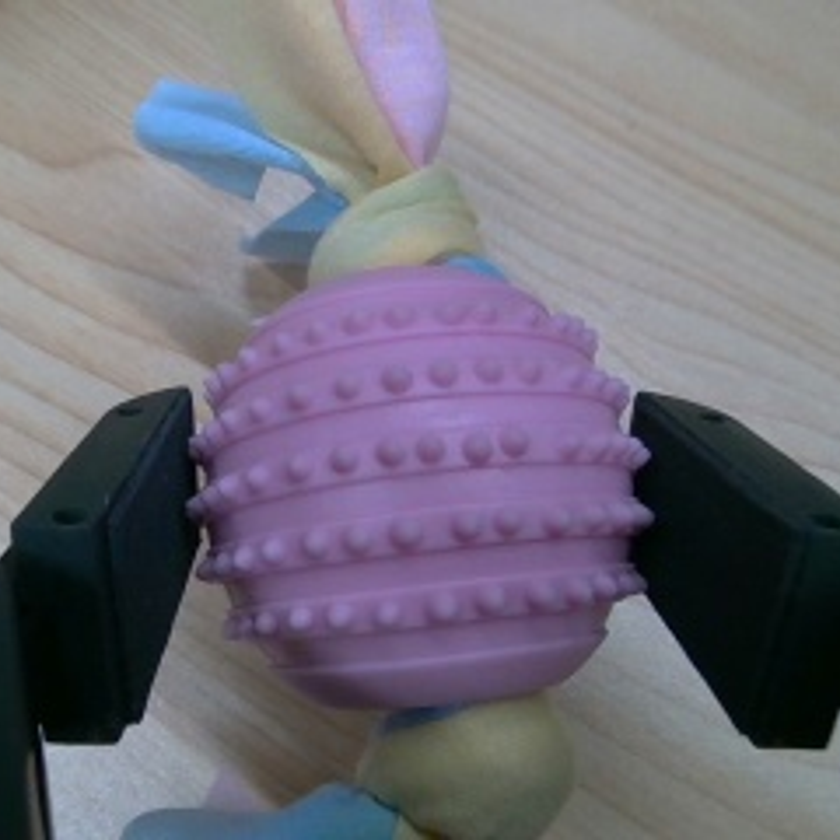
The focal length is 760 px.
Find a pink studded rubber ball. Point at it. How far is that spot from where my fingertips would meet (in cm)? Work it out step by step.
Where the fingertips would meet: pixel (409, 464), depth ≈ 11.2 cm
Pink studded rubber ball: pixel (418, 509), depth ≈ 7.5 cm
Ahead = object depth − fingertip depth = 7.5 − 11.2 = -3.7 cm
Right of the fingertips ≈ -0.2 cm
Down from the fingertips ≈ 0.2 cm
Straight-line distance = √(ahead² + right² + down²) = √((-3.7)² + (-0.2)² + 0.2²) = 3.7 cm
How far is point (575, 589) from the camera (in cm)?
7.6
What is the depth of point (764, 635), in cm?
7.2
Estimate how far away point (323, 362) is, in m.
0.081
